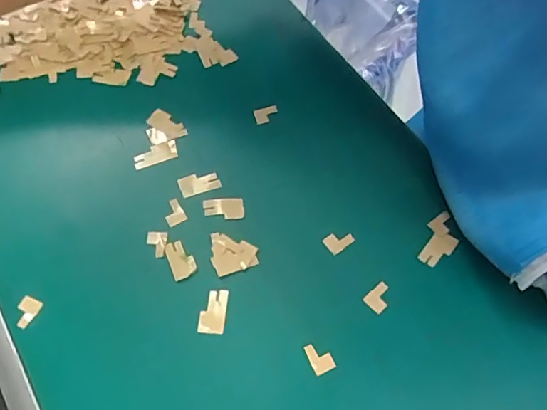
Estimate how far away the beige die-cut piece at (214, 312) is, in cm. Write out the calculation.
Edge pixels: (217, 290), (210, 334)
True size: about 2.8 cm
Size in pixels = sqrt((217 - 210)^2 + (334 - 290)^2) = 45 px
Focal length: about 500 px
Distance = focal length * true size / size in pixels = 500 * 2.8 / 45 = 31.1 cm
